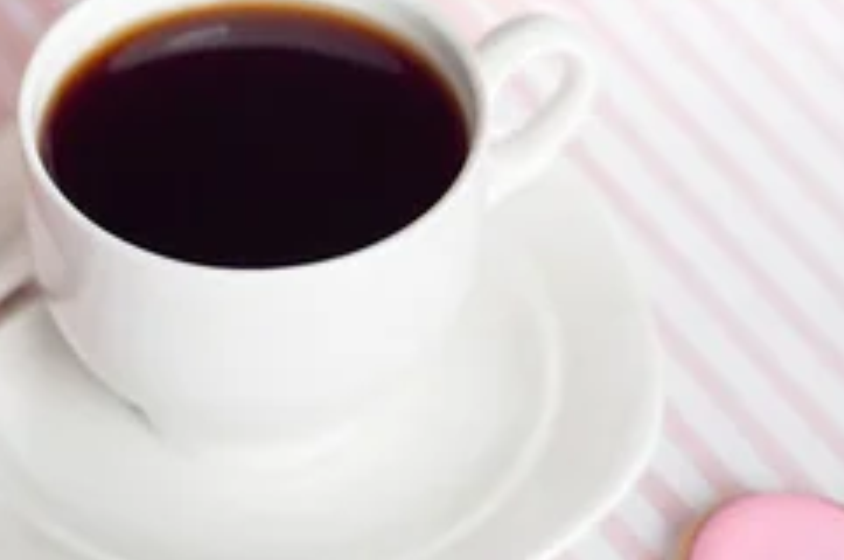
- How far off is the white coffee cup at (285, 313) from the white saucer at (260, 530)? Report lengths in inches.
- Close to 2.0 inches.
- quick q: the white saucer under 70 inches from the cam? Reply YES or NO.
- YES
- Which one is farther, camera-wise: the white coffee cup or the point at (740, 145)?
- It's the point at (740, 145).
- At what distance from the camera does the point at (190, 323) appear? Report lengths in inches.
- It's about 28.7 inches away.
